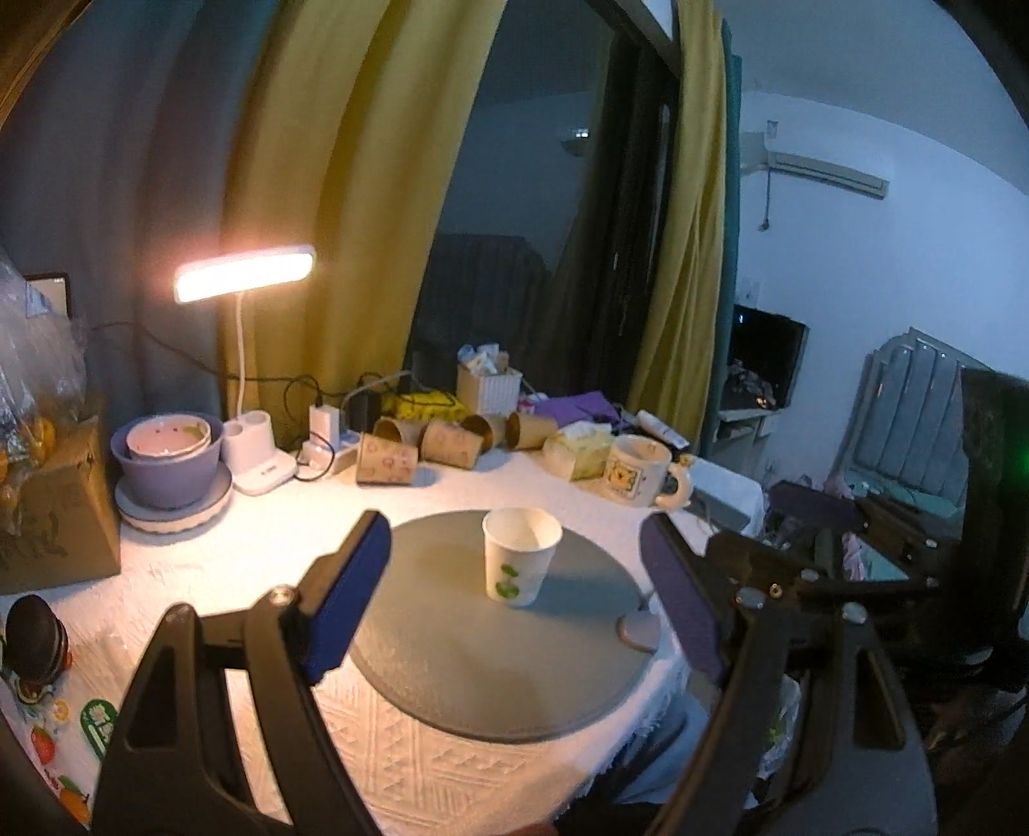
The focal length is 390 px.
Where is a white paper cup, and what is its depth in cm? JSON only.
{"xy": [519, 555], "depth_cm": 32.1}
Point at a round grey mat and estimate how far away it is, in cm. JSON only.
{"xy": [451, 644], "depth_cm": 29.3}
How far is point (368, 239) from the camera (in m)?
0.508
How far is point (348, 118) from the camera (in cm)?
41.7
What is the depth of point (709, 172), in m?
1.075
